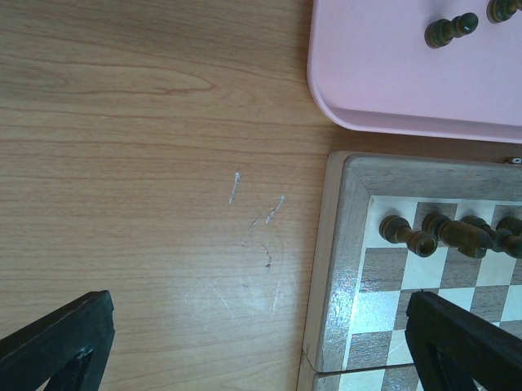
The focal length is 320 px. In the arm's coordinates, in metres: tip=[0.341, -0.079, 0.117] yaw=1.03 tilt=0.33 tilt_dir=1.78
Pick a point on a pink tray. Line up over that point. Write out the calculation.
Pink tray: at (378, 79)
Where the gripper would land: (218, 217)
Error right in the image ~ 0.099 m
Error up in the image ~ 0.083 m
Image right, in the arm's axes = (cos(yaw), sin(yaw)) = (cos(1.03), sin(1.03)) = (0.515, 0.857)
Image up, in the arm's axes = (-sin(yaw), cos(yaw)) = (-0.857, 0.515)
Move = error right * image right + error up * image up = 0.099 * (0.515, 0.857) + 0.083 * (-0.857, 0.515) = (-0.020, 0.128) m
New position = tip + move = (0.341, -0.079) + (-0.020, 0.128) = (0.321, 0.049) m
Distance to move = sqrt((-0.020)**2 + 0.128**2) = 0.130 m
Lined up already (within 0.02 m)? 0.130 >= 0.02, so no
